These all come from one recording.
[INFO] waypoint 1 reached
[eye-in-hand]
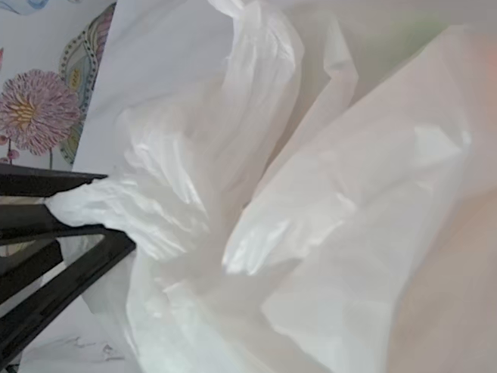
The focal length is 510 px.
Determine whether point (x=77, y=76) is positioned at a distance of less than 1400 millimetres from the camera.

yes

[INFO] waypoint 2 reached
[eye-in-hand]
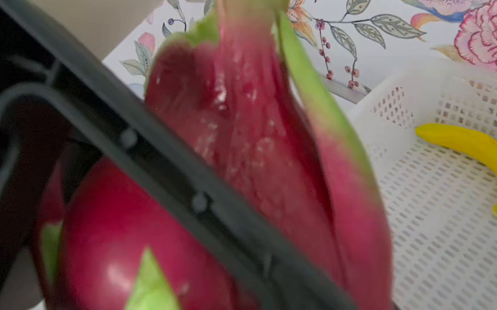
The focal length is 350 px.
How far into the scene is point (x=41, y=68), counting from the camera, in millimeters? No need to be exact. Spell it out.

fifty-eight millimetres

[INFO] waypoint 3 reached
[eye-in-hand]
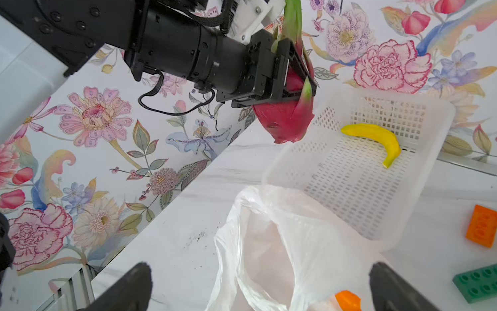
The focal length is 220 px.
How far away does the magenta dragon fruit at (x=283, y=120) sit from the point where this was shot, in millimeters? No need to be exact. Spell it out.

two hundred ninety-four millimetres

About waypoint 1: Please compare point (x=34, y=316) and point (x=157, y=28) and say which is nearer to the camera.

point (x=34, y=316)

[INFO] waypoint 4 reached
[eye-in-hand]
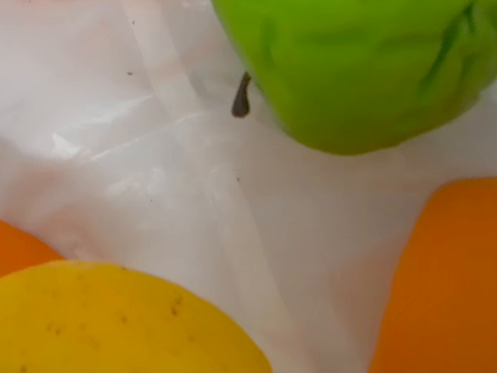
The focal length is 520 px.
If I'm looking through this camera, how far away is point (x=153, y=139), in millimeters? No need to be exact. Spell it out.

one hundred eighty-three millimetres

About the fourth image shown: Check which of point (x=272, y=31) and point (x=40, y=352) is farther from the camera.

point (x=272, y=31)

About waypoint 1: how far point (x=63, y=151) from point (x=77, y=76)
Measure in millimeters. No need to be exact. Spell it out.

eighty-eight millimetres

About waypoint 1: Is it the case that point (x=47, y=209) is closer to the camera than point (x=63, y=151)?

yes

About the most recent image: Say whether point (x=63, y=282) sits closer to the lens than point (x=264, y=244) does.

yes

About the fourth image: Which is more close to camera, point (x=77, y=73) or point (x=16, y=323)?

point (x=16, y=323)

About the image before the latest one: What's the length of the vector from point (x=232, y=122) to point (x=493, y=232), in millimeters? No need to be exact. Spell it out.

seven hundred six millimetres

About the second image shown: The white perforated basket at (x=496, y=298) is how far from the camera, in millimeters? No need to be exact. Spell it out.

four hundred eighteen millimetres

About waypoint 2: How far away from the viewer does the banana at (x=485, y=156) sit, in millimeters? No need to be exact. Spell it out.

four hundred ninety-nine millimetres

